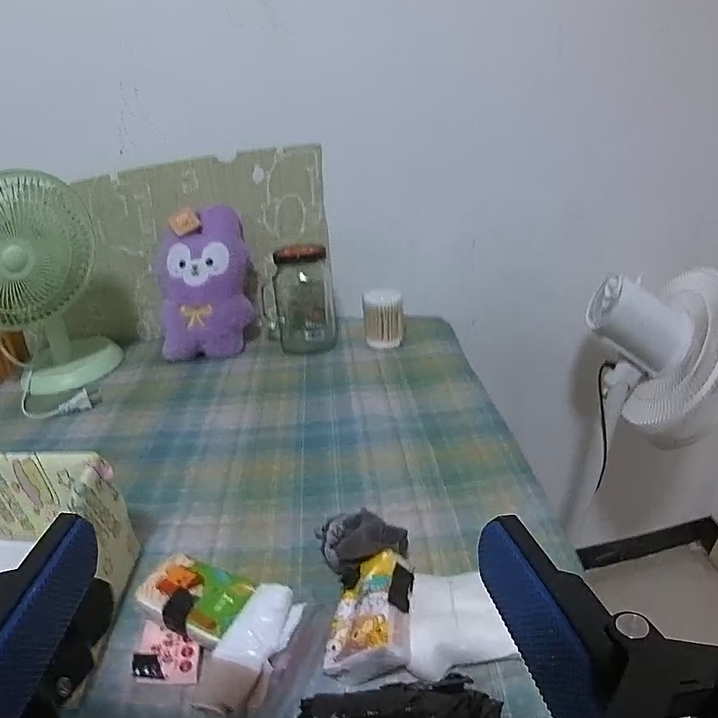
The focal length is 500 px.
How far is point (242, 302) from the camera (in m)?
0.700
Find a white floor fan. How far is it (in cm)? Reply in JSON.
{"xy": [673, 351], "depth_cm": 56.0}
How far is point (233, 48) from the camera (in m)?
0.607
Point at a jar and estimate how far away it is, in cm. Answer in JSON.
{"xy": [304, 303], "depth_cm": 66.3}
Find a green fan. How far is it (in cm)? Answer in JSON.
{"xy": [17, 277], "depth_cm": 55.3}
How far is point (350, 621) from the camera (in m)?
0.269
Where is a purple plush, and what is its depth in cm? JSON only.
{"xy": [203, 294], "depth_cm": 67.7}
